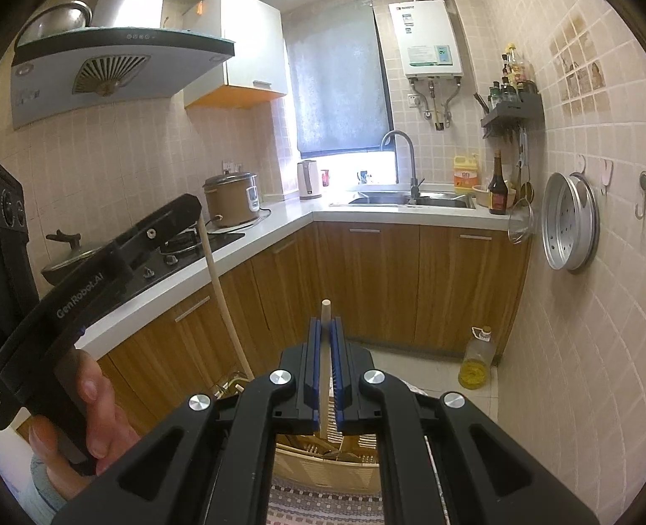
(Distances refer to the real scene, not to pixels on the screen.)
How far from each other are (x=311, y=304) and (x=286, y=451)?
45.85 inches

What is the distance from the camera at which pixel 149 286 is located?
2.077 feet

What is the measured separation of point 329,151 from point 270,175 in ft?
1.41

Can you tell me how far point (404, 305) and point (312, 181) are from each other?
900 millimetres

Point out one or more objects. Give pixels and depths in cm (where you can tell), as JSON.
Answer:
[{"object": "stove", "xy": [193, 248], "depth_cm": 90.9}, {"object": "hanging steamer tray", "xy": [572, 223]}, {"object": "woven basket", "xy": [327, 470], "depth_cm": 19.4}, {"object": "oil bottle", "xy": [476, 359], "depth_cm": 104.7}, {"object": "tiled wall", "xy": [579, 328]}, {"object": "L-shaped white counter", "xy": [285, 210]}]

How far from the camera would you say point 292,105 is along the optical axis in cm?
158.2

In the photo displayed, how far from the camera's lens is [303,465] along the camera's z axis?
199mm

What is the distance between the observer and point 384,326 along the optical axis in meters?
1.35

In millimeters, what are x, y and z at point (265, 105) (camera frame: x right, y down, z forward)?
(-382, -1030, 1438)

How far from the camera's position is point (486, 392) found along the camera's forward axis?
99.2 centimetres

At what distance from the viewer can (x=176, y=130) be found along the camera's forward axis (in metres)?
1.08

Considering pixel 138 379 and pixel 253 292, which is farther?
pixel 253 292

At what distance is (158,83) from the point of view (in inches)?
30.21

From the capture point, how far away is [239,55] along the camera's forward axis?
0.94 metres

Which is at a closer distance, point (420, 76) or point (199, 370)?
point (199, 370)

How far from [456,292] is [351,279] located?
532 mm

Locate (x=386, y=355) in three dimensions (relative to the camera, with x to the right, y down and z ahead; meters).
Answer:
(0.365, 0.535, 1.386)
